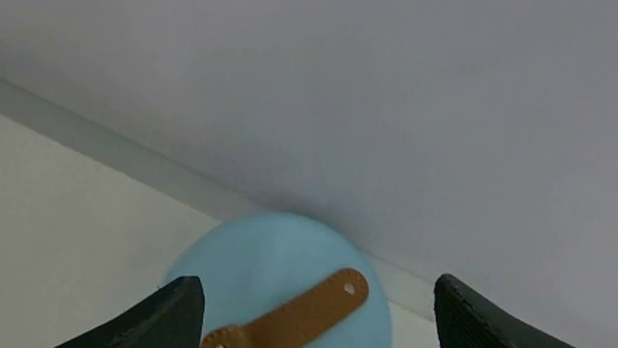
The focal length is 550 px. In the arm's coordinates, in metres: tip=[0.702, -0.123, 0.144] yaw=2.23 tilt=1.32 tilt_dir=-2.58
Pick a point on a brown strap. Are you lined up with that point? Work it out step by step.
Brown strap: at (255, 344)
Spot straight below the gripper: (248, 345)
Error right in the image ≈ 0.003 m
Error up in the image ≈ 0.000 m
Image right, in the arm's axes = (cos(yaw), sin(yaw)) = (cos(2.23), sin(2.23)) = (-0.612, 0.790)
Image up, in the arm's axes = (-sin(yaw), cos(yaw)) = (-0.790, -0.612)
Move = error right × image right + error up × image up = 0.003 × (-0.612, 0.790) + 0.000 × (-0.790, -0.612) = (-0.002, 0.002) m
Target = tip + move = (0.702, -0.123) + (-0.002, 0.002) = (0.700, -0.121) m
Distance to move = √((-0.002)² + 0.002²) = 0.003 m
Lined up (within 0.02 m)? 0.003 < 0.02, so yes
